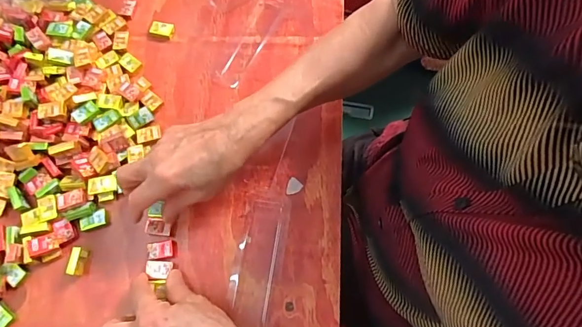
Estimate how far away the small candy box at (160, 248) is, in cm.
38.4
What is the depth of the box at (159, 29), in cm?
47.8
